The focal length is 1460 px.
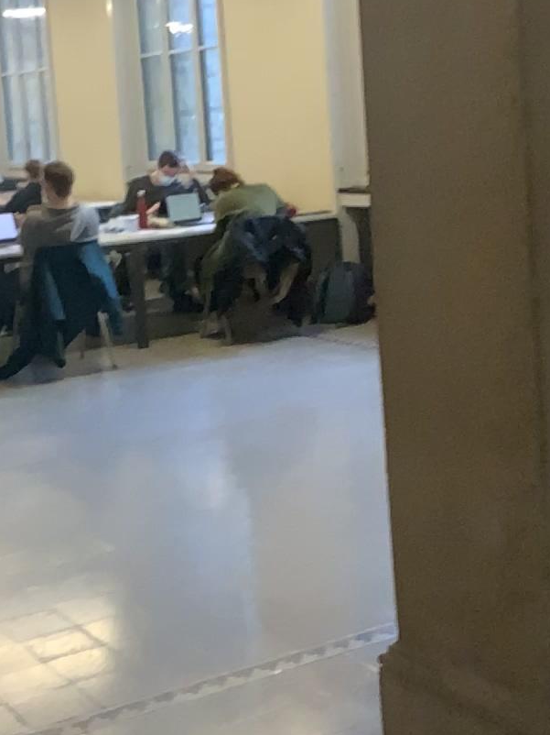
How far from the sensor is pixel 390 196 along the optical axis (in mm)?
3229

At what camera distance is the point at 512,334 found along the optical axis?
121 inches

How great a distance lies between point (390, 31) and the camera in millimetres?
3091

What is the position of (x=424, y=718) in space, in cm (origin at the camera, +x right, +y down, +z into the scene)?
(33, 77, 336)

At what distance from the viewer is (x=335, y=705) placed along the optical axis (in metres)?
3.77

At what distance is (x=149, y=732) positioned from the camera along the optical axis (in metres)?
3.66

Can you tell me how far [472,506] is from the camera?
10.6 feet

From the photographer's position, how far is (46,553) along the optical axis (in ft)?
16.5

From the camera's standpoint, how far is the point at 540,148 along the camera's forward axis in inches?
113

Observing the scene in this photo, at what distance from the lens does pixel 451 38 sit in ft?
9.82
